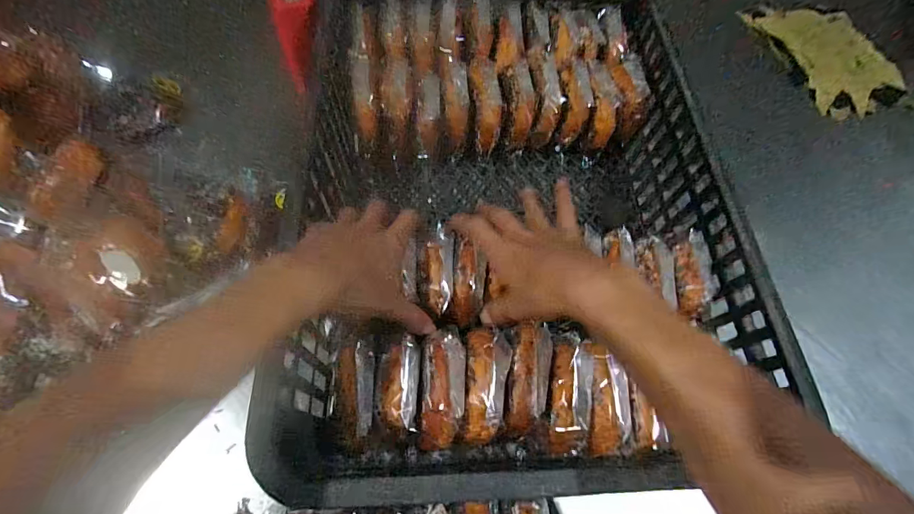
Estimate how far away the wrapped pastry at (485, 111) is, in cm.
50.8
